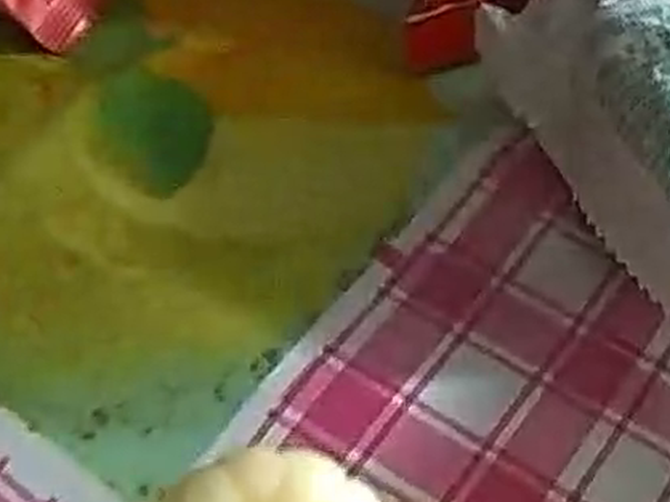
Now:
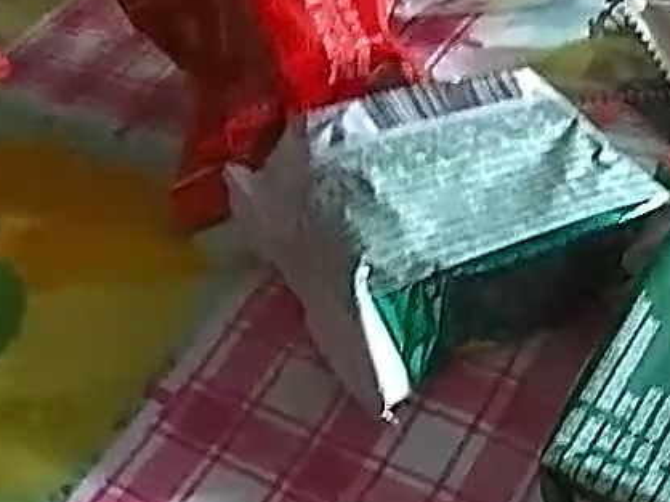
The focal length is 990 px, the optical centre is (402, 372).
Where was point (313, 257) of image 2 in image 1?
[599, 119]
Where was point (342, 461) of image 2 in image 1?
[612, 357]
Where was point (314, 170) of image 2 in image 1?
[605, 22]
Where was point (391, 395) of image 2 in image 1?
out of view
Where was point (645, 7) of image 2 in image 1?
out of view
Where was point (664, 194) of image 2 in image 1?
out of view
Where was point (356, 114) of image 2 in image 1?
out of view
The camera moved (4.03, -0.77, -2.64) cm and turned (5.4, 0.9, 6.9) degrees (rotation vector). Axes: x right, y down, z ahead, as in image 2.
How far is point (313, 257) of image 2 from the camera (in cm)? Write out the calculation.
In image 1: (599, 119)
Lens distortion: too large to triangulate
Depth by eye ≈ 17.7 cm
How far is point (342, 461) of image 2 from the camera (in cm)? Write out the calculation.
In image 1: (612, 357)
Lens distortion: small
With the camera's turn undone = (612, 357) rotated by (-5.4, -0.9, -6.9) degrees = (598, 426)
Disparity in x = 598 − 342 = 256 px
Pixels from centre = 598 − 402 = 196 px
Depth = (focal length × move right − pixels from centre × move ahead) / disparity = (990 × 4.03 − 196 × (-2.64)) / 256 = (3989.7 − (-517.44)) / 256 = 4507.14 / 256 = 17.6 cm
